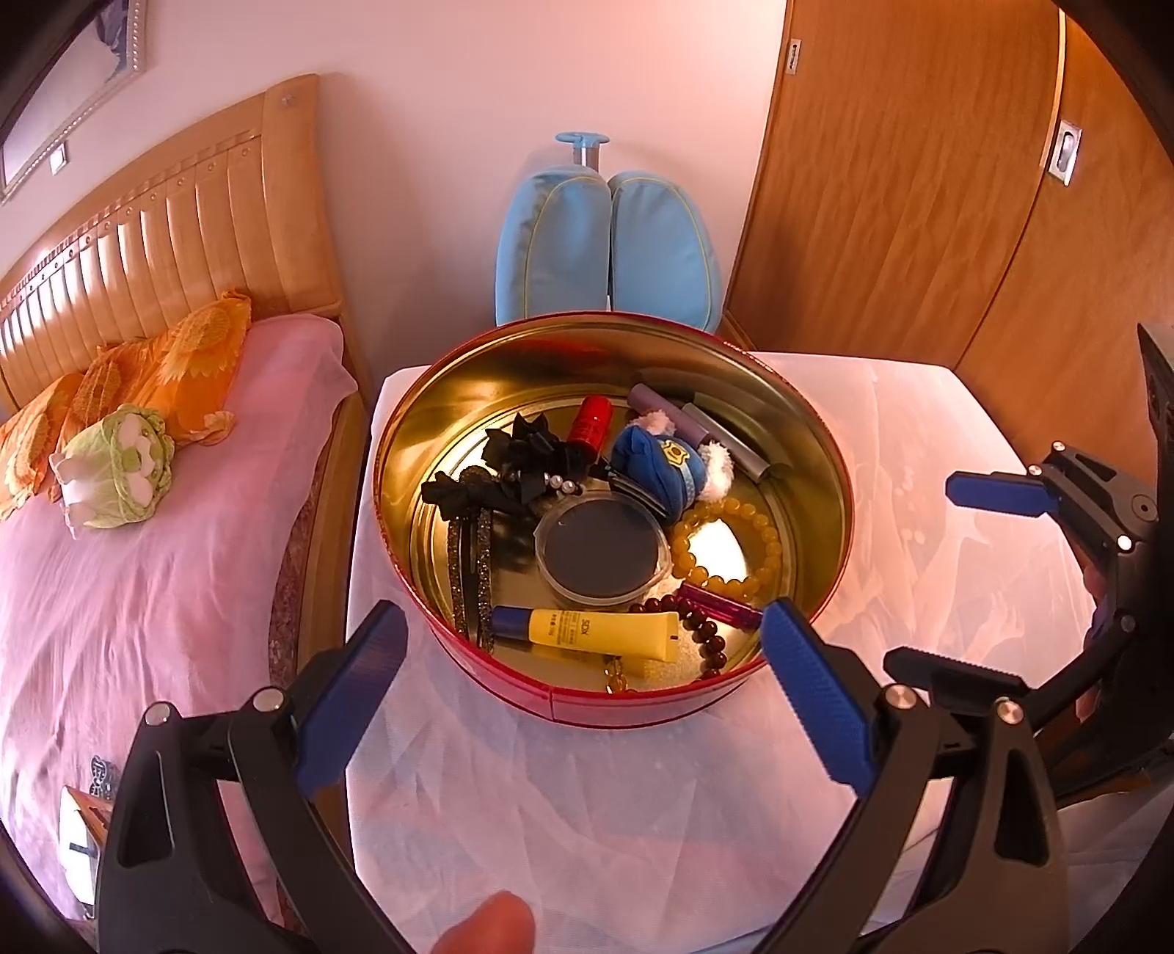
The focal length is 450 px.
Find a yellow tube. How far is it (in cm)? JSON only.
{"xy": [602, 632], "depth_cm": 22.4}
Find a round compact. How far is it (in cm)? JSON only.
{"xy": [602, 551], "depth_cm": 25.9}
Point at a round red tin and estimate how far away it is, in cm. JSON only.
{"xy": [632, 705], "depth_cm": 15.6}
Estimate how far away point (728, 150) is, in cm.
86.7
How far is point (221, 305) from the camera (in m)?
0.721
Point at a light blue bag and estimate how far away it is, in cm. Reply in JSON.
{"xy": [663, 251], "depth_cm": 73.9}
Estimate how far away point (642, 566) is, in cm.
25.3
